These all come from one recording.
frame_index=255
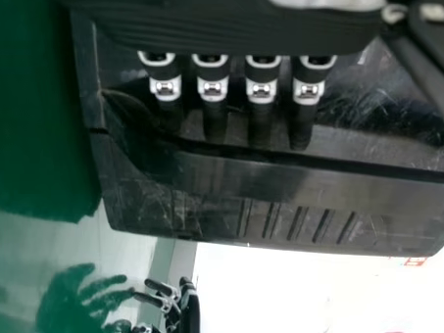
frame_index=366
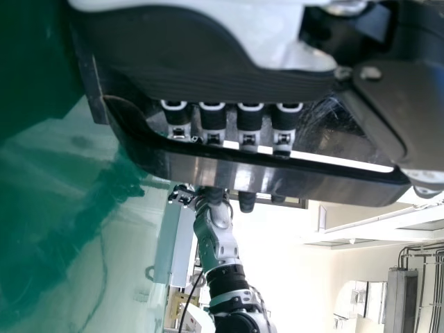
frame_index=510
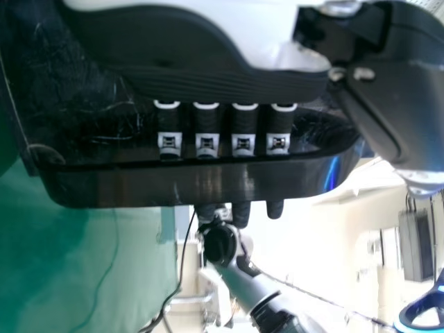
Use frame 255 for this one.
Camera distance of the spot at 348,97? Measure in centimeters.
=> 16.0cm
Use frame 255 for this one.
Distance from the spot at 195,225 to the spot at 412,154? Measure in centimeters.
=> 13.5cm
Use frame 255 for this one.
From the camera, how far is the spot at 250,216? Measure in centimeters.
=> 22.8cm
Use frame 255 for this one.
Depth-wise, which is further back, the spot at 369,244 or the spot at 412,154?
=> the spot at 369,244
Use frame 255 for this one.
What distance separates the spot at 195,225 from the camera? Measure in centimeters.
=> 24.0cm
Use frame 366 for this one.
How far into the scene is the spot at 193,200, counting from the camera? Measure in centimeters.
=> 39.0cm
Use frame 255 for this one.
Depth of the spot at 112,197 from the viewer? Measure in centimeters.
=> 22.5cm
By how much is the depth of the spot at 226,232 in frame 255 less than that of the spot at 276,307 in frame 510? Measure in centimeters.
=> 7.7cm
